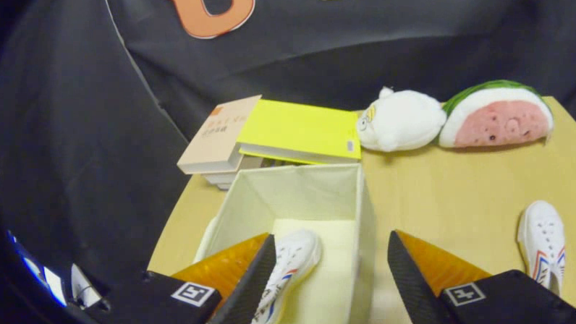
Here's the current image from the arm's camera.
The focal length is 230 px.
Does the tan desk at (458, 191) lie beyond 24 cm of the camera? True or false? True
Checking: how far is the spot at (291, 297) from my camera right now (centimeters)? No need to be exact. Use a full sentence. The camera is separated from the spot at (291, 297) by 32 cm.
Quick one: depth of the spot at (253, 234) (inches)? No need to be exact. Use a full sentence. The depth of the spot at (253, 234) is 15 in.
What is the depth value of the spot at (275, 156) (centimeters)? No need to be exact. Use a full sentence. The camera sees the spot at (275, 156) at a depth of 48 cm.
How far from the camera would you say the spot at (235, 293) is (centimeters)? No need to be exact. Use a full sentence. Measured from the camera, the spot at (235, 293) is 9 cm away.
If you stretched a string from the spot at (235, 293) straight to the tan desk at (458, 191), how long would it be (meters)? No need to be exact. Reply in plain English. Straight-line distance, the spot at (235, 293) to the tan desk at (458, 191): 0.42 m.
